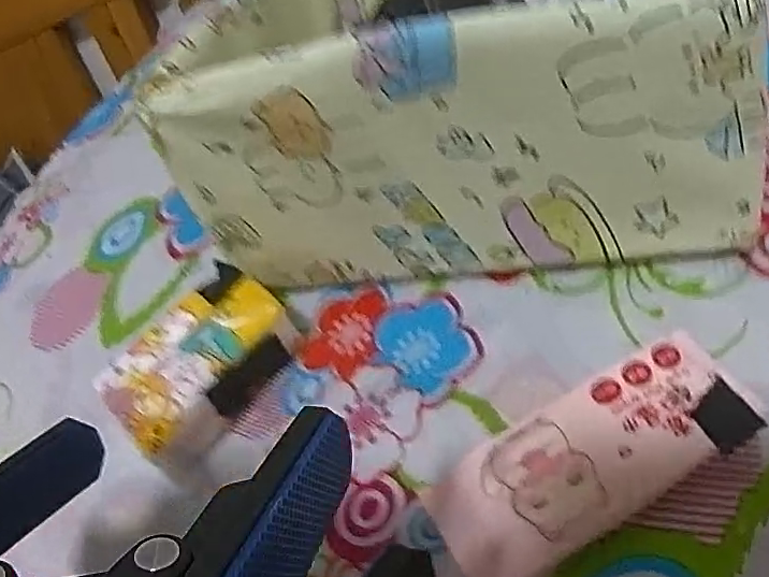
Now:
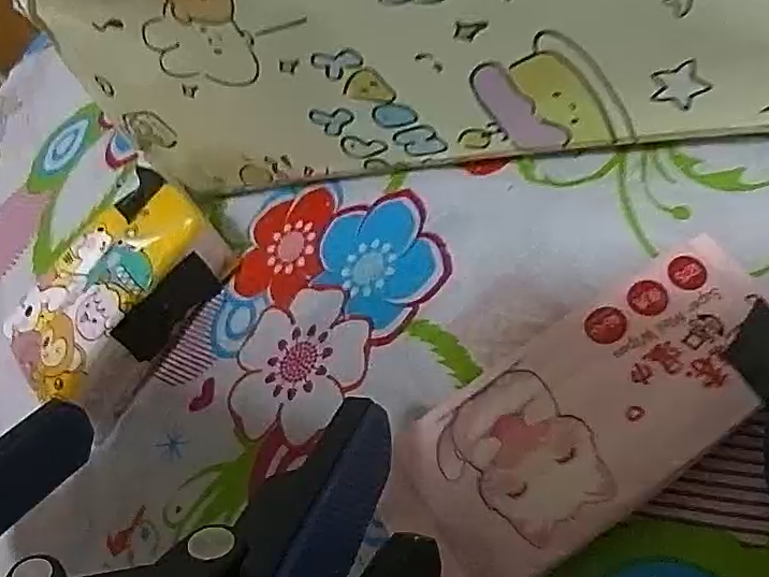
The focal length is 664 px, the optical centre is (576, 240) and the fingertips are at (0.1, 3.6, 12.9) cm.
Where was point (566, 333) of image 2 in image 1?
[576, 397]
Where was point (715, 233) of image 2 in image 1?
[687, 328]
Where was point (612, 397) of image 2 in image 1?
[609, 440]
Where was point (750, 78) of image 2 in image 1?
[707, 213]
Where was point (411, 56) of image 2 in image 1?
[458, 191]
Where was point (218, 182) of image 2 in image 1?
[286, 278]
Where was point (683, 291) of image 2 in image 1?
[662, 369]
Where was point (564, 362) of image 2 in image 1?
[574, 416]
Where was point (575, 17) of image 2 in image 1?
[580, 170]
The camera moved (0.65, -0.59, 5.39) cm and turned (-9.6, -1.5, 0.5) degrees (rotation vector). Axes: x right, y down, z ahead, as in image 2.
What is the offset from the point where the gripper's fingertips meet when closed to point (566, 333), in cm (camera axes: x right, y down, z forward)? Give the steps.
Match in image 1: (576, 397)
Lens distortion: too large to triangulate
Depth ≈ 13.2 cm
Right of the camera = (x − centre x) × depth / focal length = (566 − 576) × 13.2 / 664 = -0.2 cm
Down from the camera = (y − centre y) × depth / focal length = (333 − 240) × 13.2 / 664 = 1.8 cm
Offset = (right, down, depth) − fingertips = (-0.2, 1.8, 13.2) − (0.1, 3.6, 12.9) = (-0.3, -1.8, 0.3) cm
Would closing now pinch that exact spot? maybe
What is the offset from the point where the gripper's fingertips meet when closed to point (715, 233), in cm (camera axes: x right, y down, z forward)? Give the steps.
Match in image 1: (687, 328)
Lens distortion: too large to triangulate
Depth ≈ 15.2 cm
Right of the camera = (x − centre x) × depth / focal length = (715 − 576) × 15.2 / 664 = 3.2 cm
Down from the camera = (y − centre y) × depth / focal length = (233 − 240) × 15.2 / 664 = -0.2 cm
Offset = (right, down, depth) − fingertips = (3.2, -0.2, 15.2) − (0.1, 3.6, 12.9) = (3.1, -3.8, 2.3) cm
Would closing now pinch that exact spot? no
